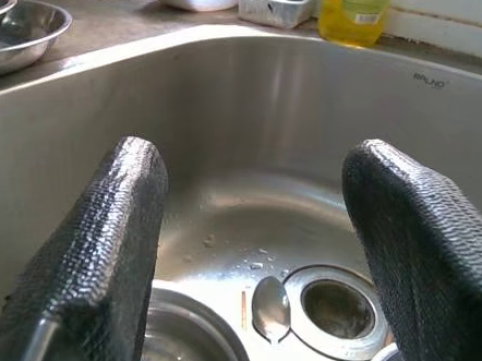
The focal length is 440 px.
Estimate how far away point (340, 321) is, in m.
0.406
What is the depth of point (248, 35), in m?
0.485
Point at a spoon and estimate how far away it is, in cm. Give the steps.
Pixel: (270, 300)
Opposite edges: (252, 310), (289, 310)
Span in the image = 289 - 252 = 37 px
True span ≈ 3.5 cm
Depth = focal length × true span / span in the image = 440 × 3.5 / 37 = 41.6 cm
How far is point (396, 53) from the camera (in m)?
0.468
